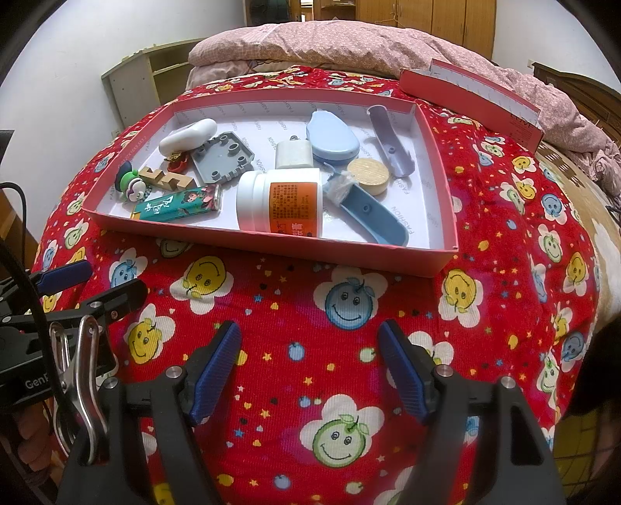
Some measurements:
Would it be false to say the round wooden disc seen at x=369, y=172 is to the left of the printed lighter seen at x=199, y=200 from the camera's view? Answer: yes
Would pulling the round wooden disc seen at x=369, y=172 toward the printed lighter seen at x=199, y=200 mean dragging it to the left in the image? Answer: yes
